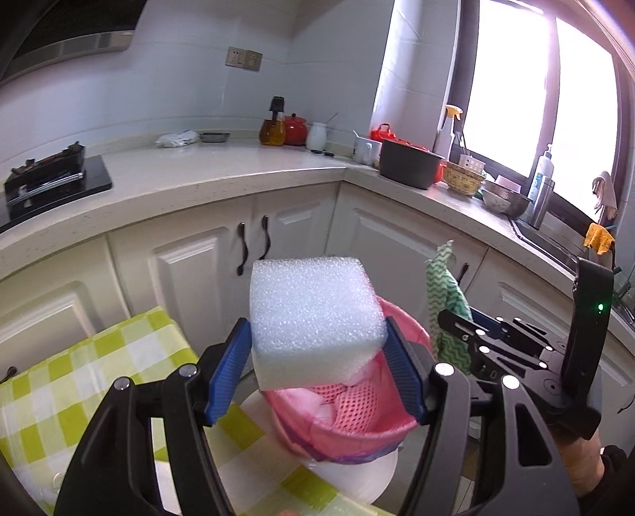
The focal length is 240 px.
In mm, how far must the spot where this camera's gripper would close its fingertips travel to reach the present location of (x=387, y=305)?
271

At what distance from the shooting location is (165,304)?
1.335 feet

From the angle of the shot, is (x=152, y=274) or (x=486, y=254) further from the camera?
(x=486, y=254)

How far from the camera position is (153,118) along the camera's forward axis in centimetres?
61.1

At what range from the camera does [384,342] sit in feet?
0.363

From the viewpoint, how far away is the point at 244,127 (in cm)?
93.4

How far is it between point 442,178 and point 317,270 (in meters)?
0.850

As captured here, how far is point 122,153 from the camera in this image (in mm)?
521

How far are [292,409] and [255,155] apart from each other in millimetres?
582

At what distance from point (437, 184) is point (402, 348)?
0.852 meters

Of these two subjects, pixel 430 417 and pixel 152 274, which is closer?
pixel 430 417

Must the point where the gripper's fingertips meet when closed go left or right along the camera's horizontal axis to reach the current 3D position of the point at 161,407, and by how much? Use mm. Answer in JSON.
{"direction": "left", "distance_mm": 53}

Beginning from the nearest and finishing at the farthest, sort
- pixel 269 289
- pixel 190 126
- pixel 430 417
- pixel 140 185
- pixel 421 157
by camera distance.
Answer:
pixel 430 417 < pixel 269 289 < pixel 140 185 < pixel 421 157 < pixel 190 126

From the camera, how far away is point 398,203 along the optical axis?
1.947 feet

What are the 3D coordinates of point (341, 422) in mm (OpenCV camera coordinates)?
(37, 239, 307)

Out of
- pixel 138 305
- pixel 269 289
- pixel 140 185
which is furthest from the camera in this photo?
pixel 138 305

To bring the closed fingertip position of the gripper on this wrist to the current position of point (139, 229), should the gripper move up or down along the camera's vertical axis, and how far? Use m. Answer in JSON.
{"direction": "up", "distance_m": 0.084}

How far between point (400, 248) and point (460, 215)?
0.649 feet

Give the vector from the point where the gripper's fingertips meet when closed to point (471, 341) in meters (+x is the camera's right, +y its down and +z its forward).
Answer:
(0.122, 0.029, 0.027)

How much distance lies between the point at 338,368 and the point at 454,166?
2.515 feet

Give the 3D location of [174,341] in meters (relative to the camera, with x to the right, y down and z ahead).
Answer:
(-0.216, 0.122, 0.315)

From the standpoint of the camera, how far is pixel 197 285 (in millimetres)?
456

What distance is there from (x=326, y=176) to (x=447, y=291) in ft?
1.499

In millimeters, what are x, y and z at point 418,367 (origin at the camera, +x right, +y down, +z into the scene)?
(37, 39, 78)

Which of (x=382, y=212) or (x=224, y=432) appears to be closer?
(x=224, y=432)

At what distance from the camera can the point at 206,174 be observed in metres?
0.372

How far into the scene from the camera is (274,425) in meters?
0.277
